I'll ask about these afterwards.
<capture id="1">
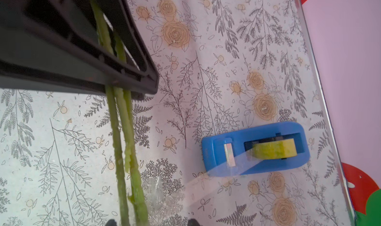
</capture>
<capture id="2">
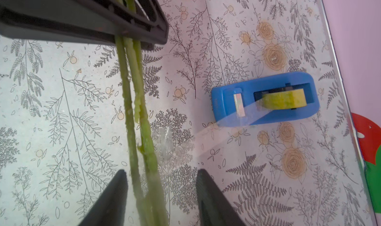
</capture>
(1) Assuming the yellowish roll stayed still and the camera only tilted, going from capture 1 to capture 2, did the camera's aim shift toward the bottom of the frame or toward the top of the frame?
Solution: toward the bottom of the frame
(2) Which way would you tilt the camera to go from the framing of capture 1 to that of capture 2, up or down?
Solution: down
